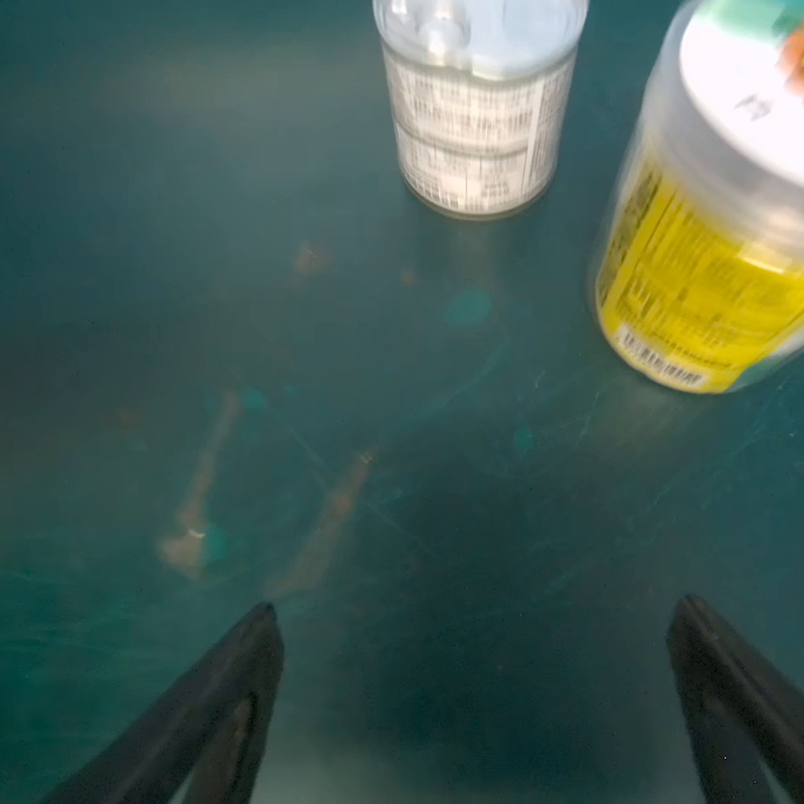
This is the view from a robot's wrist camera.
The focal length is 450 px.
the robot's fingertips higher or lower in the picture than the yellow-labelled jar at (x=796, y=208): lower
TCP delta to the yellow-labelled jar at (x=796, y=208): 0.074 m right, 0.074 m up, 0.046 m forward
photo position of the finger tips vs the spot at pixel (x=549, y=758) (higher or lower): higher
